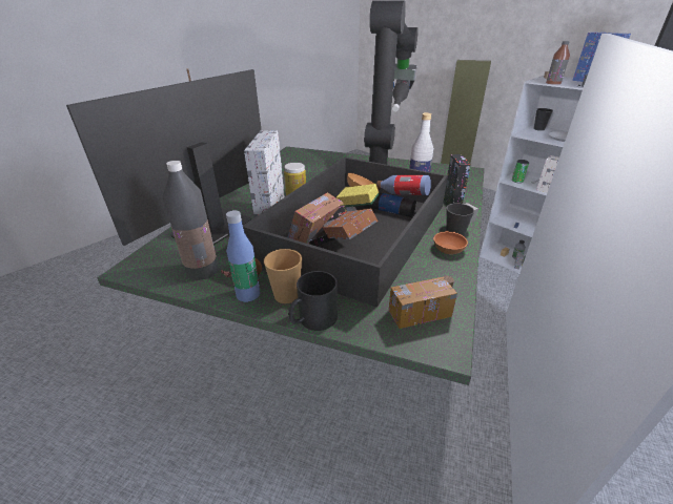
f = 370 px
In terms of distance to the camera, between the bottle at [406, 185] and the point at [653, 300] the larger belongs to the bottle at [406, 185].
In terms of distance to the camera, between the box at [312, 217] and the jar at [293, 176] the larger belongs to the jar.
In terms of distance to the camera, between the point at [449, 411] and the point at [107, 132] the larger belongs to the point at [449, 411].
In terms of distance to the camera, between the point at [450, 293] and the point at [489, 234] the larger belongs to the point at [489, 234].
